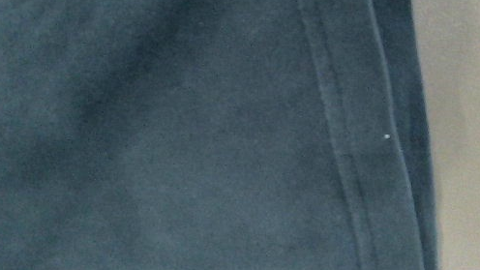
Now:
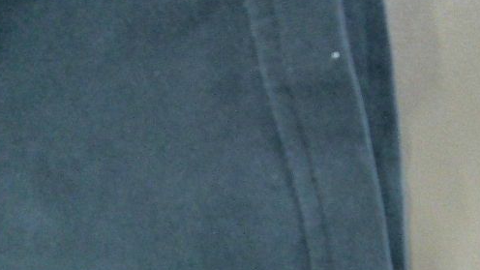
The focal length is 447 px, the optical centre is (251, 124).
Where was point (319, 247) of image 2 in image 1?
[370, 269]
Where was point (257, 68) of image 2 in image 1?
[329, 141]
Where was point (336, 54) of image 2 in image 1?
[387, 136]
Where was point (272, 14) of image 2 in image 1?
[341, 105]
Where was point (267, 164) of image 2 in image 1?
[333, 207]
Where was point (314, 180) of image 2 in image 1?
[367, 221]
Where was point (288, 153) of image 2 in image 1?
[349, 200]
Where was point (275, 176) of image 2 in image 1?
[338, 216]
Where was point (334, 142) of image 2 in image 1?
[383, 195]
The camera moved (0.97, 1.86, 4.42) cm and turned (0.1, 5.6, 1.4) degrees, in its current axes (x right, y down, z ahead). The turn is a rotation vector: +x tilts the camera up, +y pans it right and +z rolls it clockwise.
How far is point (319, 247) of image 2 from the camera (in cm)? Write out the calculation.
Same point in image 1: (370, 269)
Lens distortion: small
Without the rotation = (370, 269) rotated by (-0.1, -5.6, -1.4) degrees = (328, 264)
Parallax in y = 264 - 247 = 17 px
Pixels from centre = 264 - 124 = 140 px
Depth = (focal length * move down - pixels from centre * move ahead) / parallax = (447 * 1.86 - 140 * 4.42) / 17 = (831.42 - 618.8) / 17 = 212.62 / 17 = 12.5 cm
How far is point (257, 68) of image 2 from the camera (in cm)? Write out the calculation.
Same point in image 1: (329, 141)
Lens distortion: small
Without the rotation = (329, 141) rotated by (-0.1, -5.6, -1.4) degrees = (285, 140)
Parallax in y = 140 - 68 = 72 px
Pixels from centre = 140 - 124 = 16 px
Depth = (focal length * move down - pixels from centre * move ahead) / parallax = (447 * 1.86 - 16 * 4.42) / 72 = (831.42 - 70.72) / 72 = 760.7 / 72 = 10.6 cm
